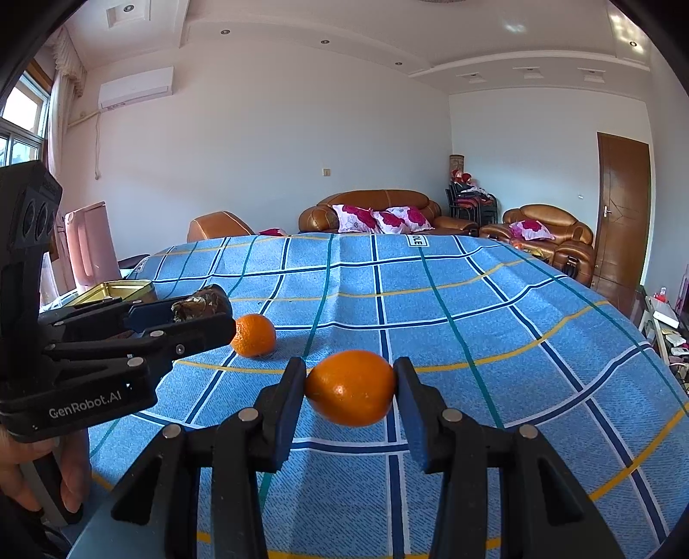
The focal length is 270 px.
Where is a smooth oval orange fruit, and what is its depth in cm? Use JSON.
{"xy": [350, 387], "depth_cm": 10.0}
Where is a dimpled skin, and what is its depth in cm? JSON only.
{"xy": [253, 336], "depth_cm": 22.8}
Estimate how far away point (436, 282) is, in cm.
36.7
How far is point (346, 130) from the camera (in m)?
2.778
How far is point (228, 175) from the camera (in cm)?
224.5
